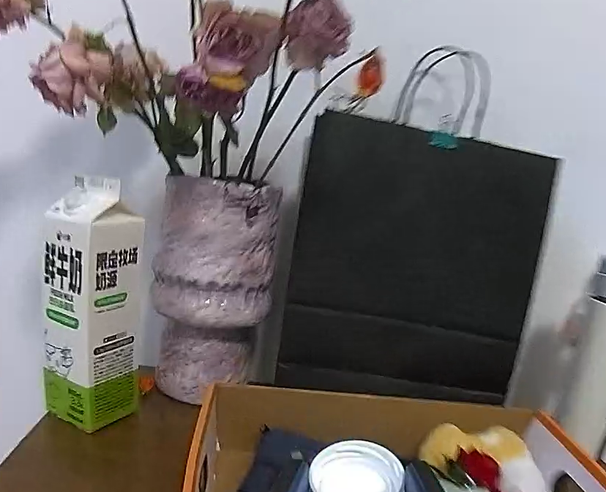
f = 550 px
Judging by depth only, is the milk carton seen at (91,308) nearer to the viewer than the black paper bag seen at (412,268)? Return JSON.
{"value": true}
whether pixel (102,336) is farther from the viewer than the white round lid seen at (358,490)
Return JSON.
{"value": true}
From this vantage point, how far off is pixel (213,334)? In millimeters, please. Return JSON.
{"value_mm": 562}
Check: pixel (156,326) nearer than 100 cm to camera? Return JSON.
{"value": true}
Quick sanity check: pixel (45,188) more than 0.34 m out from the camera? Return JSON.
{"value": true}
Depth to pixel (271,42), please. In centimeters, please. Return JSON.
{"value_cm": 44.2}
